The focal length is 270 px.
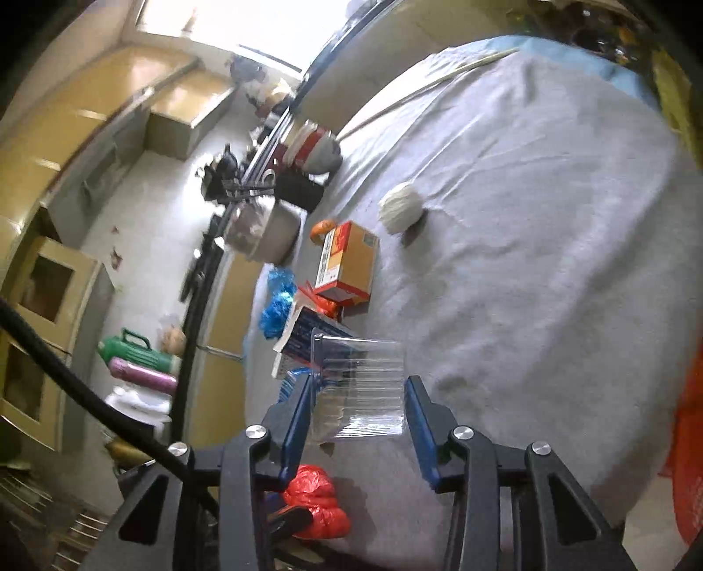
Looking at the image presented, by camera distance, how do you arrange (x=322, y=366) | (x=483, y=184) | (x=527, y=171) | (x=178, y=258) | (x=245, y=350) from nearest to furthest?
(x=322, y=366)
(x=527, y=171)
(x=483, y=184)
(x=245, y=350)
(x=178, y=258)

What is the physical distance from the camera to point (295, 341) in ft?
0.78

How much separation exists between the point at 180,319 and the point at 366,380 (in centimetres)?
131.5

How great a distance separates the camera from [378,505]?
18.6cm

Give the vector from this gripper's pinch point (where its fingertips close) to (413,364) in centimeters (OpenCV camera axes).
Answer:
(4.6, 0.8, 8.4)

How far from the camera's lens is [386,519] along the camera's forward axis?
173 mm

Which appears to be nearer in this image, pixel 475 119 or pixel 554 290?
pixel 554 290

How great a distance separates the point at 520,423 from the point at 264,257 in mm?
597

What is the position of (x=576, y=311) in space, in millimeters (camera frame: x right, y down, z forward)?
(125, 1, 116)

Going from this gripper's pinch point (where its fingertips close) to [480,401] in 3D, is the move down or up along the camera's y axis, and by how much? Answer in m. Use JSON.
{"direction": "down", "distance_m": 0.022}

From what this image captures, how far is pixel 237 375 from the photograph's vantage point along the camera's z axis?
0.74m

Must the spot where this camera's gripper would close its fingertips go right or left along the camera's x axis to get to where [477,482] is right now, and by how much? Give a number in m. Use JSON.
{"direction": "right", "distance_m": 0.029}

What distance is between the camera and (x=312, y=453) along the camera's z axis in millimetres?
288

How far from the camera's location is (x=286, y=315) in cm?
36.5

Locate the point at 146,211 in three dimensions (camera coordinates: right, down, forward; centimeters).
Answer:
(-118.0, -55.5, 111.5)

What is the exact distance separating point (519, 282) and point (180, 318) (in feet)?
4.46

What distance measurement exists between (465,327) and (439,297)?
0.129ft

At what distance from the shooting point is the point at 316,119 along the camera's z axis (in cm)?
130.6

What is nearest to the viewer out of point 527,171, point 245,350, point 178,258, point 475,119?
point 527,171

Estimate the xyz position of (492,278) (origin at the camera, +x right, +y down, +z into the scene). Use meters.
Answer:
(0.097, -0.022, 0.175)

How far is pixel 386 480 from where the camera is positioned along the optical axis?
0.19 m

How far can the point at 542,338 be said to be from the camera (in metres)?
0.13

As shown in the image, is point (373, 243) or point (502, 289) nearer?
point (502, 289)

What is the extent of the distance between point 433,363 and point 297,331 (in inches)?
4.76

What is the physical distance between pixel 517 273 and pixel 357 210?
0.28 m

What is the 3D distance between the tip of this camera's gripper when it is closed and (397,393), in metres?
0.02
